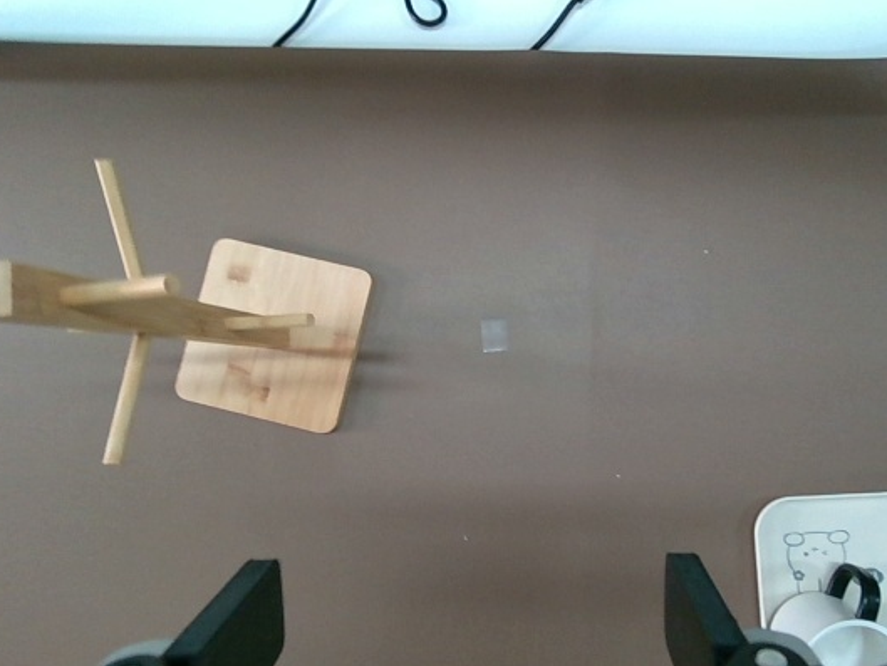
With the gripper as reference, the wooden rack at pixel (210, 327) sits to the left.
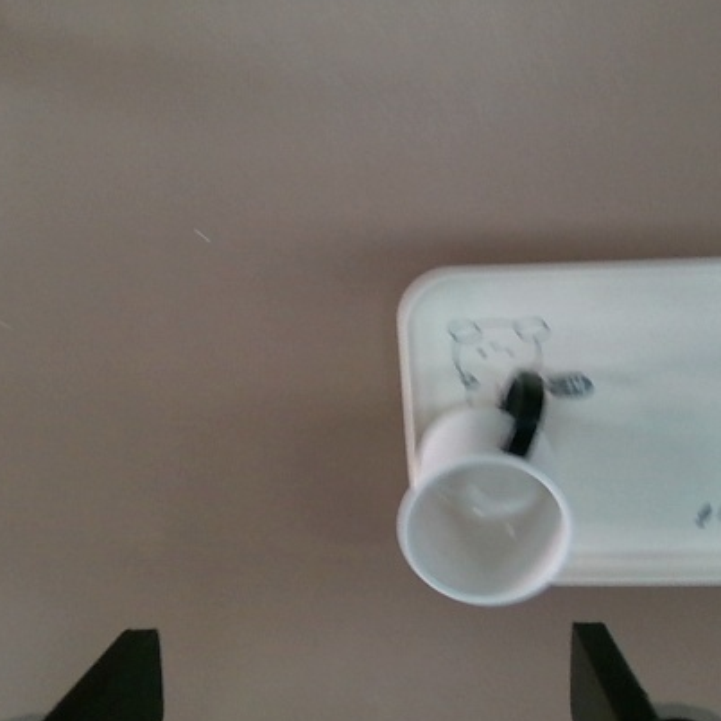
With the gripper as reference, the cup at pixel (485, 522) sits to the right.
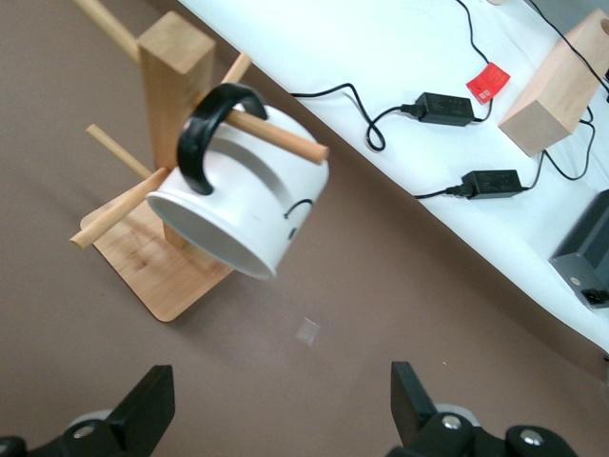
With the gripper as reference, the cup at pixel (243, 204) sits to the left.
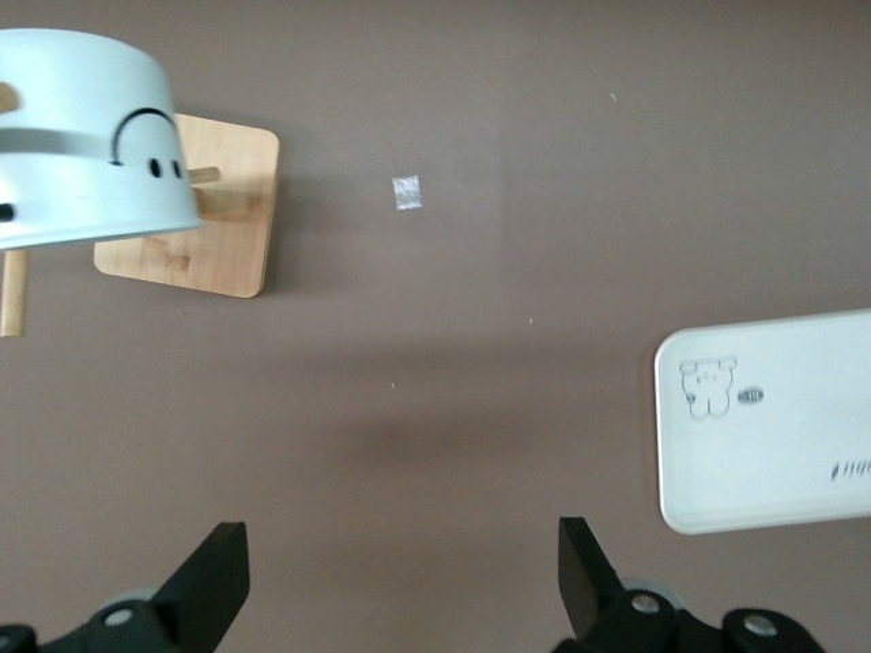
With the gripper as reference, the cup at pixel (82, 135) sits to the left.
